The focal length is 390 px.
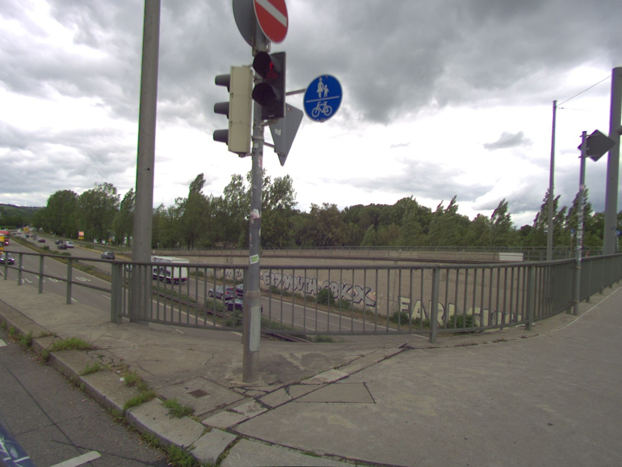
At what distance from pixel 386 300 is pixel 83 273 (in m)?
48.0

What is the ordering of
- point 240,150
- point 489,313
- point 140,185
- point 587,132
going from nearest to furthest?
1. point 240,150
2. point 140,185
3. point 587,132
4. point 489,313

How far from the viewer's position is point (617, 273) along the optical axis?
25845mm

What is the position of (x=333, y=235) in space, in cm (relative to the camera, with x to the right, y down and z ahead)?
(324, 25, 5637)

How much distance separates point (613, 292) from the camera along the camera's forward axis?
1062 centimetres

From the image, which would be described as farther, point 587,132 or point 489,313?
point 489,313

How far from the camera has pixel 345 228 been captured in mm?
58388

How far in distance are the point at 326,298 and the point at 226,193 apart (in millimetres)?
43436

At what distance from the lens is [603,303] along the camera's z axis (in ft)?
28.3

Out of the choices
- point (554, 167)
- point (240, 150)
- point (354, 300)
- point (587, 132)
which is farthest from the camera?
point (354, 300)

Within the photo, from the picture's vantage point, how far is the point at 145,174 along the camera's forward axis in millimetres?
6536

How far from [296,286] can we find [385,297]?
12.7m

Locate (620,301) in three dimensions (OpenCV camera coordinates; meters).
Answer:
(6.99, 1.48, 9.04)

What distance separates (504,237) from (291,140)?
42718 millimetres

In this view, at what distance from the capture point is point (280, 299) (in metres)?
46.1

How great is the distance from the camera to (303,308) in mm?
42374

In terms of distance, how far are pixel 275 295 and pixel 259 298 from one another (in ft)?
17.4

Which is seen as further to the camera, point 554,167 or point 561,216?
point 561,216

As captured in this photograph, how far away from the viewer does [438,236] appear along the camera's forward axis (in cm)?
5323

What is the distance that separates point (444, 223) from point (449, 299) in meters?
14.0

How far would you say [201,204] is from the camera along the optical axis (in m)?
77.5

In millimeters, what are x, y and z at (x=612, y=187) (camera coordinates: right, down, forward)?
(11242, -1670, 14890)
